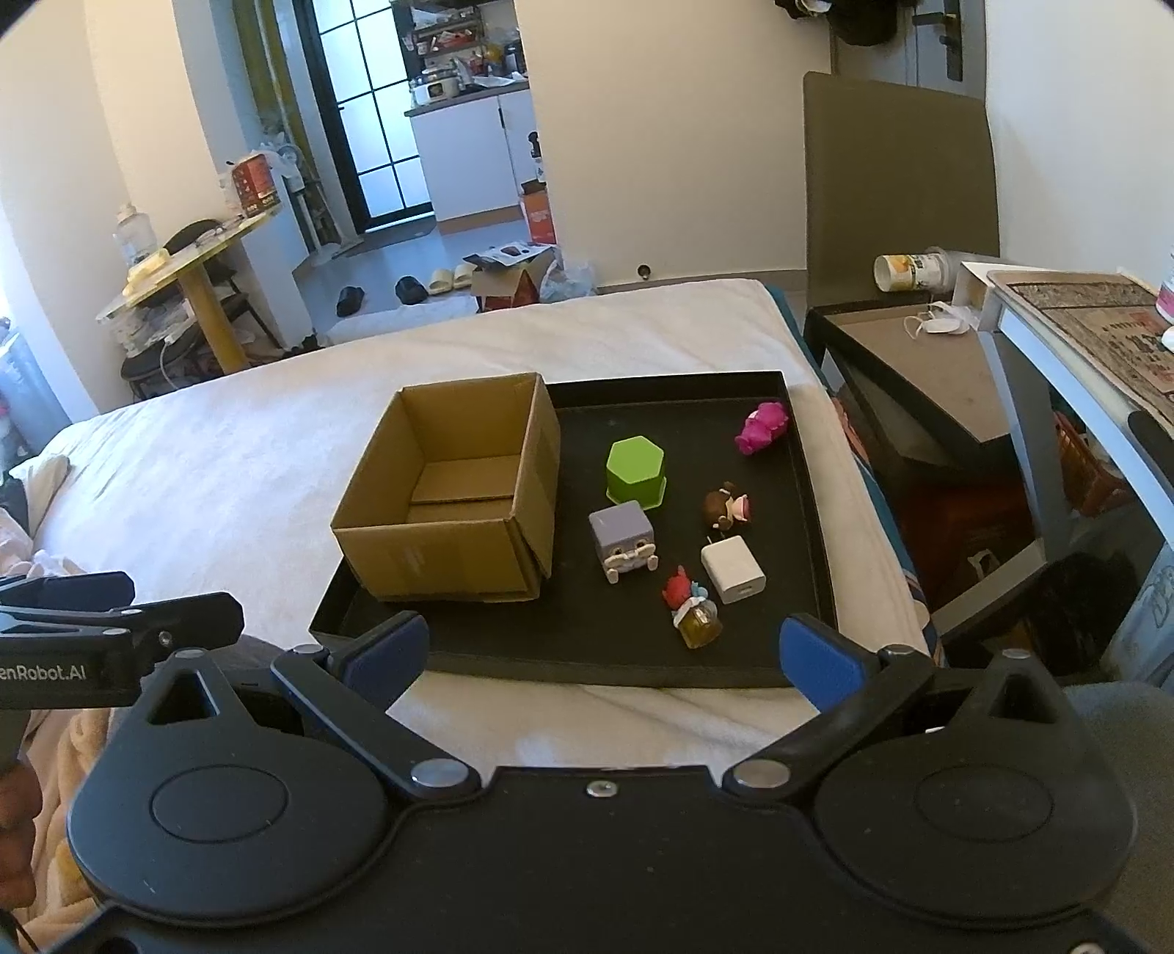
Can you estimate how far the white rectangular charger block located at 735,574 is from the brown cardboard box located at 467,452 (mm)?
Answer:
approx. 313 mm
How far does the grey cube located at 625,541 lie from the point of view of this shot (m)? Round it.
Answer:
approx. 0.43 m
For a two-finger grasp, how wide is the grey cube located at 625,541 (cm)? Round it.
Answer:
approx. 5 cm
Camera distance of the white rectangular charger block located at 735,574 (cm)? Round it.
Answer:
approx. 42 cm
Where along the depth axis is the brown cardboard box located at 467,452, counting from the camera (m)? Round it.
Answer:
approx. 0.58 m
